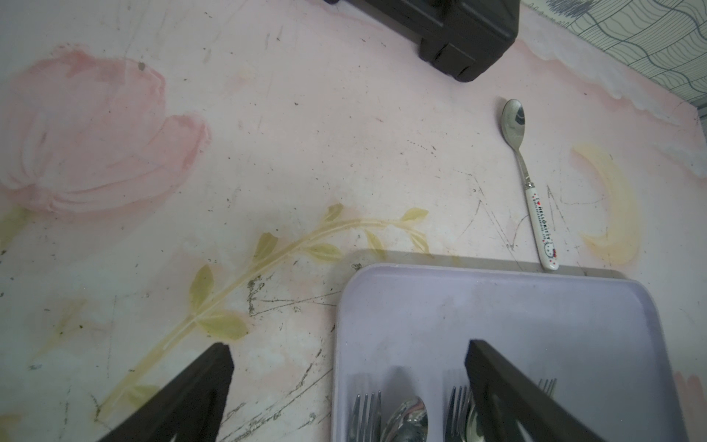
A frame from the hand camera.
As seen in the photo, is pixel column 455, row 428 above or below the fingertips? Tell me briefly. In the photo, pixel column 455, row 428 is below the fingertips.
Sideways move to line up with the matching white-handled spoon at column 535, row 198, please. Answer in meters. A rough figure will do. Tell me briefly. About 0.20 m to the right, I think.
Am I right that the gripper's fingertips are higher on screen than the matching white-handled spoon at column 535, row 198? No.
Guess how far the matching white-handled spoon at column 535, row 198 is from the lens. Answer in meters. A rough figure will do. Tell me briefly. Roughly 0.26 m from the viewpoint.
